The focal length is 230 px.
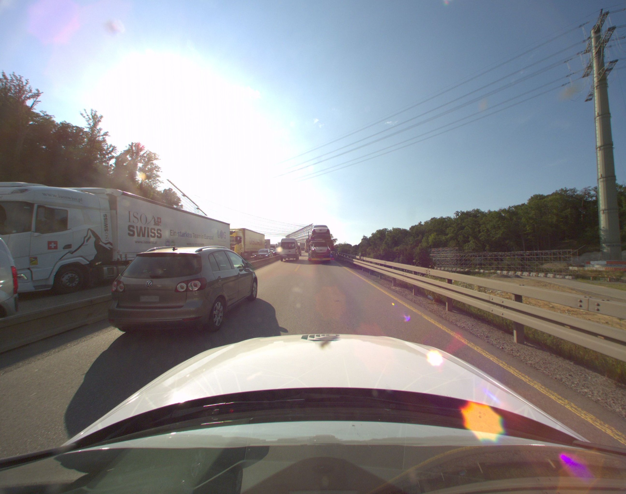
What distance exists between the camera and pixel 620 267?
75546 millimetres

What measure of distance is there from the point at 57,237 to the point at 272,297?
7.37m

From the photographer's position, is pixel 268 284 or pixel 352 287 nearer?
pixel 352 287

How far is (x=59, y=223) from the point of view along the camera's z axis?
26.2ft

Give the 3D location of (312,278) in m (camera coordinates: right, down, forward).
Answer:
(-0.23, 1.64, 11.93)

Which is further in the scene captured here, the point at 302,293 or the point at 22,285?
the point at 302,293

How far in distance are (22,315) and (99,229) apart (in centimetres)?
694

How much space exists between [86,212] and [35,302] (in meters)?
5.81

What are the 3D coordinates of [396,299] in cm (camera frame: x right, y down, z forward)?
(231, 154, 679)

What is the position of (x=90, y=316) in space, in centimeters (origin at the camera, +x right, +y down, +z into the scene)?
(-468, 145, 483)

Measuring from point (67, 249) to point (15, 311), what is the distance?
16.4 ft

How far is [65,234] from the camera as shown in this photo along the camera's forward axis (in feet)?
26.0

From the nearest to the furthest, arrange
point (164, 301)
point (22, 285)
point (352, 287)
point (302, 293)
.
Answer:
point (164, 301)
point (22, 285)
point (302, 293)
point (352, 287)

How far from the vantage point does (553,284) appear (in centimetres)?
5560

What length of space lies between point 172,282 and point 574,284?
88.7 m

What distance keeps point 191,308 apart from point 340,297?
4481 millimetres

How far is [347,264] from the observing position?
22339 millimetres

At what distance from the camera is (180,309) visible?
11.7 feet

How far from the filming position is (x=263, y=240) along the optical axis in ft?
136

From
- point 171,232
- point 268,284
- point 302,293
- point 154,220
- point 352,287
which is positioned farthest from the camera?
point 171,232

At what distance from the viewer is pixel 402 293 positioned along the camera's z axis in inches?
311

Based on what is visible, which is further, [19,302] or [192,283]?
[19,302]

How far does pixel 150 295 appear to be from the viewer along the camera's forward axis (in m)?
3.65
